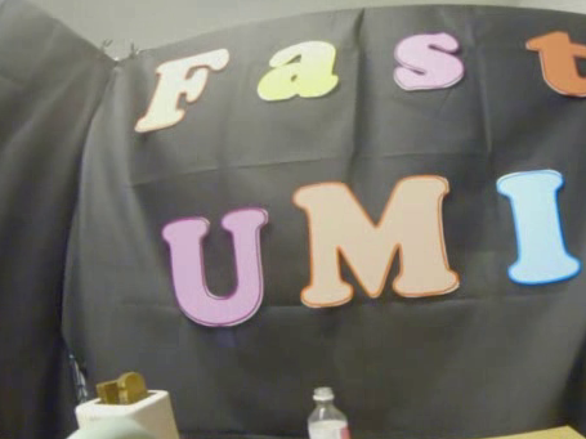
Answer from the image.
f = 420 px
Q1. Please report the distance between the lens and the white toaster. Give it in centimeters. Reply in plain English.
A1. From the viewpoint of this photo, the white toaster is 63.7 centimetres away.

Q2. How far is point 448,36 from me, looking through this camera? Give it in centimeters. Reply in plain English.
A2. The distance between the lens and point 448,36 is 108.0 centimetres.

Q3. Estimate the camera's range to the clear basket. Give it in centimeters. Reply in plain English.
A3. This photo doesn't show any clear basket.

